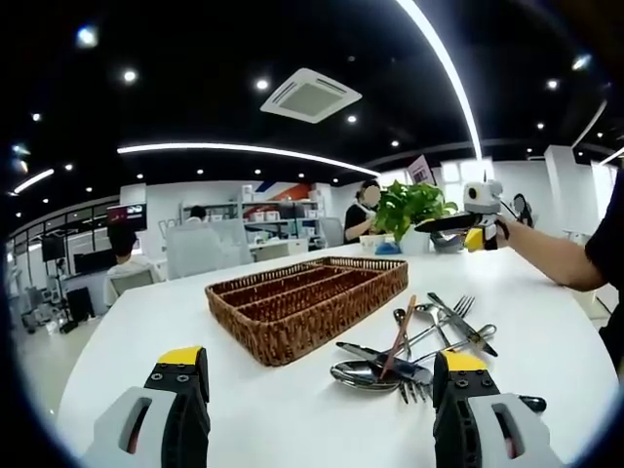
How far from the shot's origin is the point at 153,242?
11.053 ft

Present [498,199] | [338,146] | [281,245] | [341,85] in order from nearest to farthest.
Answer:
[498,199], [341,85], [281,245], [338,146]

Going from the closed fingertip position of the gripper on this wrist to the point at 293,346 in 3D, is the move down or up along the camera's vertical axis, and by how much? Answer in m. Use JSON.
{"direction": "down", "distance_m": 0.046}

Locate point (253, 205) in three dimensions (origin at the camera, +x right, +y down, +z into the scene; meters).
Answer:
(-1.716, -1.150, 4.731)

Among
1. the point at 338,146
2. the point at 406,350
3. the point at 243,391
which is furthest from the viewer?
the point at 338,146

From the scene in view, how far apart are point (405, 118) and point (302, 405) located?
11.832ft

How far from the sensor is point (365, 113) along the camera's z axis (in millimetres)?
2549

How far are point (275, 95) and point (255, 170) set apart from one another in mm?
3147

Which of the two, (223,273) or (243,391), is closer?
(243,391)

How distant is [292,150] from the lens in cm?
374.9

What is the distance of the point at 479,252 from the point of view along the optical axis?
25.06 inches

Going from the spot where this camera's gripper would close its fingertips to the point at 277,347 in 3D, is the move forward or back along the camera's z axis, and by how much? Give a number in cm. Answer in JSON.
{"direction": "forward", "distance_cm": 6.0}

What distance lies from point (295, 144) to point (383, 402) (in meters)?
4.067

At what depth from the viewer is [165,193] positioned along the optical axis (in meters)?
3.531

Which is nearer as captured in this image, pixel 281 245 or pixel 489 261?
pixel 489 261

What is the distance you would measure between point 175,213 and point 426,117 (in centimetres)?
529.7

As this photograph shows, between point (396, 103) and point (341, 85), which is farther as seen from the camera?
point (396, 103)

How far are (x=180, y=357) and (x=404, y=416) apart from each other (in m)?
0.147

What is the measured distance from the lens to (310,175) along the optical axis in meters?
5.314

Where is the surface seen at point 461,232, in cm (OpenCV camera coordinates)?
(27.2, -4.0, 34.4)

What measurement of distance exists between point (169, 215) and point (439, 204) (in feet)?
16.215

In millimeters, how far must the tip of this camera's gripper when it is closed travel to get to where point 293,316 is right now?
78

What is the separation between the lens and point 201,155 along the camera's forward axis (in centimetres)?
327.9

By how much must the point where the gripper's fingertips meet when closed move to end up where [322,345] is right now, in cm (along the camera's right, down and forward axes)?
(0.0, 5.8, 9.9)

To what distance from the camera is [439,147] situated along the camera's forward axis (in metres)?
3.384

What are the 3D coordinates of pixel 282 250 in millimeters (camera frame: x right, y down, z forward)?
(-672, -39, 3239)

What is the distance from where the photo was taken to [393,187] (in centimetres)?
78.3
